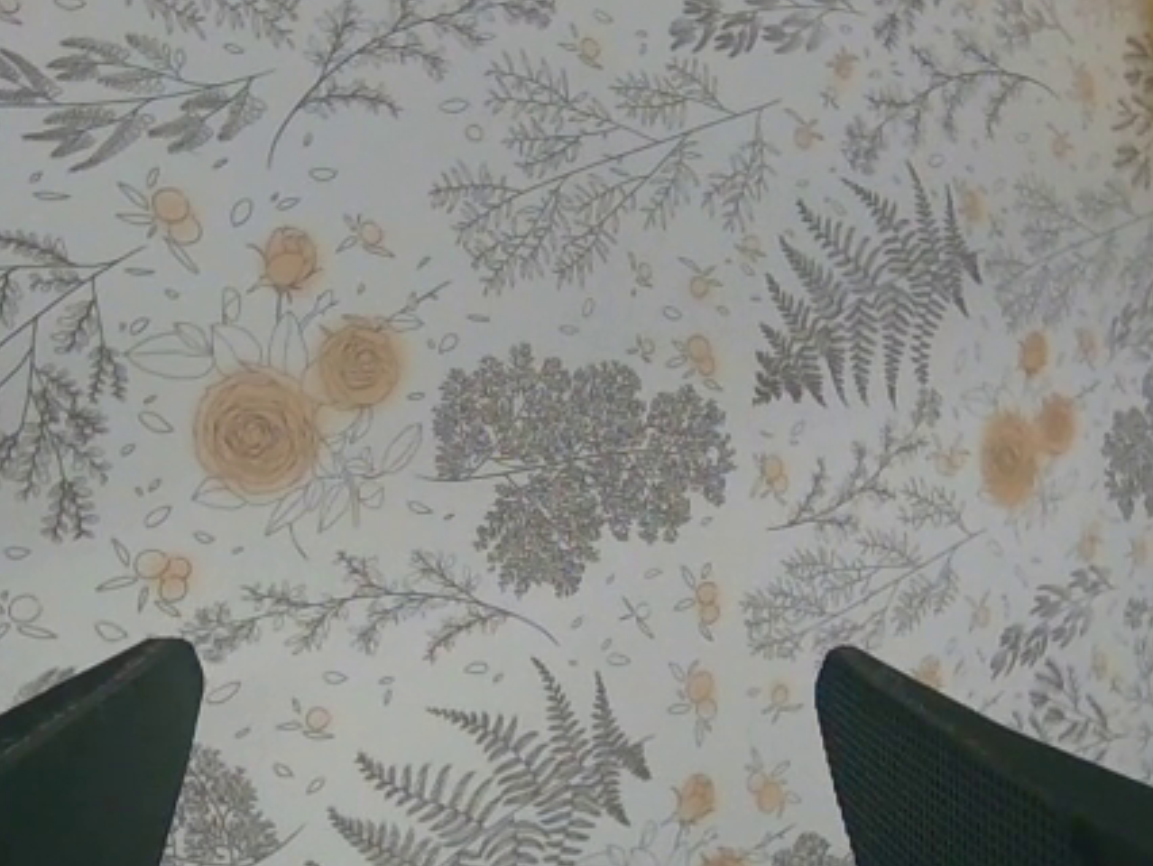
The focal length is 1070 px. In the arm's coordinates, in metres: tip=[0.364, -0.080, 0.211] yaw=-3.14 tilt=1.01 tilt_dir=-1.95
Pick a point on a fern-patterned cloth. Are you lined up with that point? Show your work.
Fern-patterned cloth: pixel (515, 312)
Where the gripper would land if lowered straight down: (174, 613)
Gap right in the image ≈ 0.115 m
Gap up in the image ≈ 0.105 m
Image right, in the arm's axes = (cos(yaw), sin(yaw)) = (cos(-3.14), sin(-3.14)) = (-1.000, -0.002)
Image up, in the arm's axes = (-sin(yaw), cos(yaw)) = (0.002, -1.000)
Move = gap right · image right + gap up · image up = 0.115 · (-1.000, -0.002) + 0.105 · (0.002, -1.000) = (-0.115, -0.105) m
Target = tip + move = (0.364, -0.080) + (-0.115, -0.105) = (0.249, -0.185) m
Length of the move = √((-0.115)² + (-0.105)²) = 0.156 m
Lined up (within 0.02 m)? 0.156 ≥ 0.02, so no
